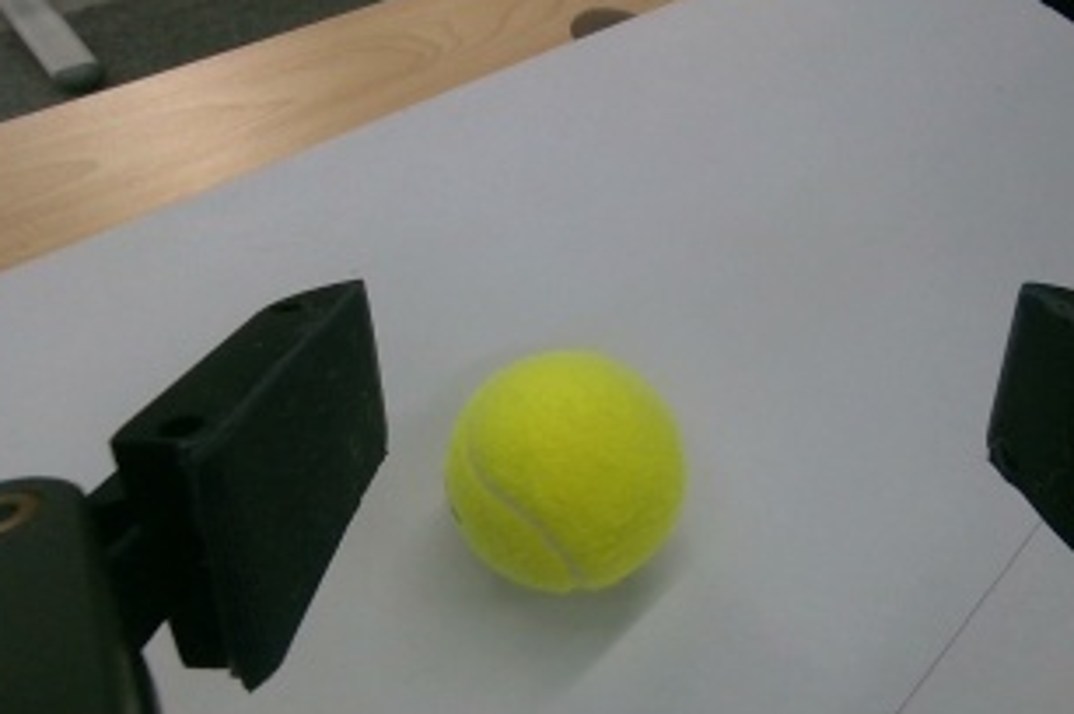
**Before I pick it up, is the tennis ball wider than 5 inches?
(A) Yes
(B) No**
(B)

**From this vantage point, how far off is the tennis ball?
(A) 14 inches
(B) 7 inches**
(B)

